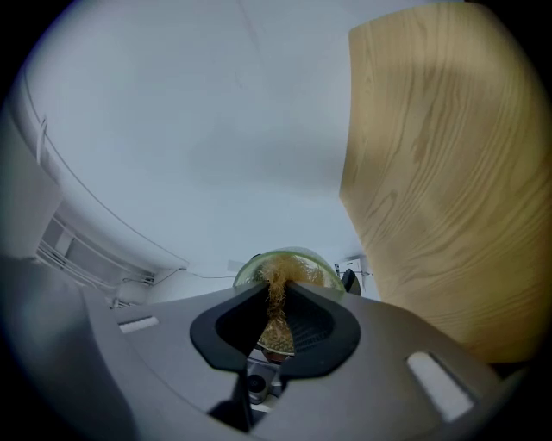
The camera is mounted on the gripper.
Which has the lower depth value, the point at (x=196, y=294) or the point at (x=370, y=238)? the point at (x=370, y=238)
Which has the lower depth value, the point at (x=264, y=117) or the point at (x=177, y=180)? the point at (x=264, y=117)
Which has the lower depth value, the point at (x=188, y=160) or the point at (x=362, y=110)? the point at (x=362, y=110)
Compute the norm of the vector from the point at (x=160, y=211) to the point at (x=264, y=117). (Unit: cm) 69.6 centimeters
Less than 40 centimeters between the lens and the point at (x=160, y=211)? nope
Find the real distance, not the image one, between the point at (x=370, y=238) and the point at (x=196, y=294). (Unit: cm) 161.2 centimeters
